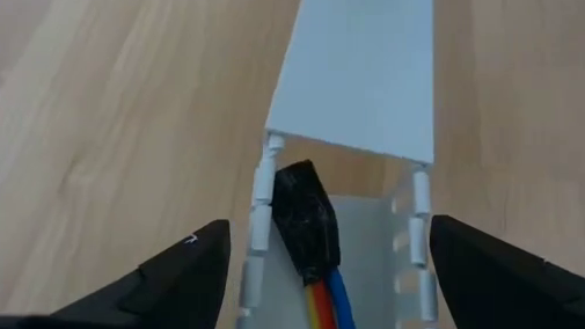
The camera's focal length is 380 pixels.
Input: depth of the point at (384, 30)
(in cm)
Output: Looks like 11.7 cm.
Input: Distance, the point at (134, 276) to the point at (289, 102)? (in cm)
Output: About 5.7 cm, straight-line.
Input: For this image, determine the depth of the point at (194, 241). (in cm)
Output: Close to 8.8 cm.
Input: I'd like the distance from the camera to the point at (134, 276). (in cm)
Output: About 7.0 cm from the camera.
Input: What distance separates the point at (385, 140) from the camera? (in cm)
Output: Around 9.9 cm.
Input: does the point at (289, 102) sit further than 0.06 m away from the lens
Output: Yep.
